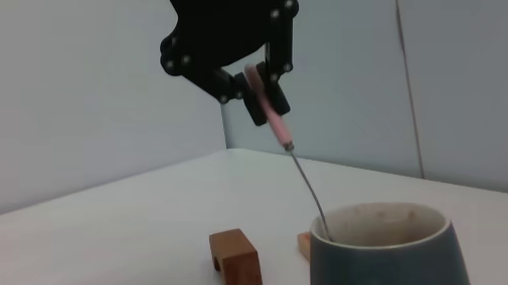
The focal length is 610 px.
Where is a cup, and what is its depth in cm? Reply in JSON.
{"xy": [389, 251], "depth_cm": 32.0}
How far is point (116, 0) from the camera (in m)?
0.932
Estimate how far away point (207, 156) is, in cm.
100.4
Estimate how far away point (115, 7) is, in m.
0.931
